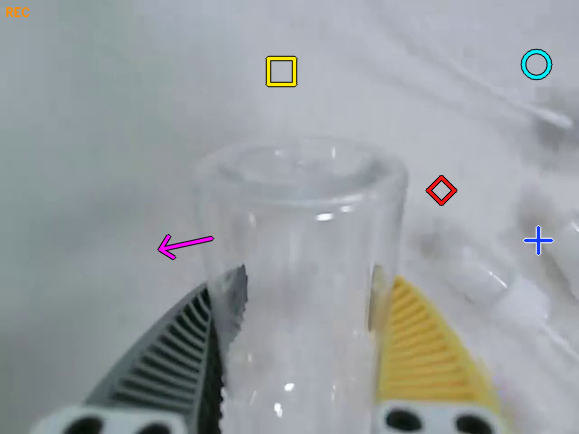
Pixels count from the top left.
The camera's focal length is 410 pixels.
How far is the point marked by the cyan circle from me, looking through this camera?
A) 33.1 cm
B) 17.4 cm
B)
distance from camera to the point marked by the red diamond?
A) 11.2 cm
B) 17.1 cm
B)
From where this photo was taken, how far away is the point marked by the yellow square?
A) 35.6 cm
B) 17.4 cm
B)
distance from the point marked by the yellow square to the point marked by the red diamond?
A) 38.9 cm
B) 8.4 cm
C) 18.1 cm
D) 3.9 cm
B)
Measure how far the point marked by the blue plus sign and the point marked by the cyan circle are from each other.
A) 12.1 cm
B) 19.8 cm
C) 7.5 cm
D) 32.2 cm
C)
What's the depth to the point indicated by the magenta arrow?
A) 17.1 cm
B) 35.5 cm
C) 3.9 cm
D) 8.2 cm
A)
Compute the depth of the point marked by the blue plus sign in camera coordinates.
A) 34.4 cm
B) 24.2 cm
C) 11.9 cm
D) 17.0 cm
D)
